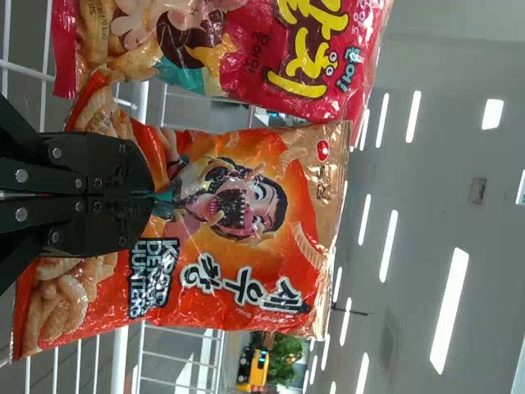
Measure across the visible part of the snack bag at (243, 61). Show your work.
True size: about 21.1 cm
Edges: (57, 61), (376, 61)
Apparent size = 376 - 57 = 319 px
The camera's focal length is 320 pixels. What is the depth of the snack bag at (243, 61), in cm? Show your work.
Depth = focal length * true size / apparent size = 320 * 21.1 / 319 = 21.2 cm
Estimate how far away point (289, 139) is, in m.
0.210
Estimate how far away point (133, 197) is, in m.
0.164
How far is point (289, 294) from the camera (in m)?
0.217
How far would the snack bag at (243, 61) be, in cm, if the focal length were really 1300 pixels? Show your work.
Depth = focal length * true size / apparent size = 1300 * 21.1 / 319 = 86.0 cm
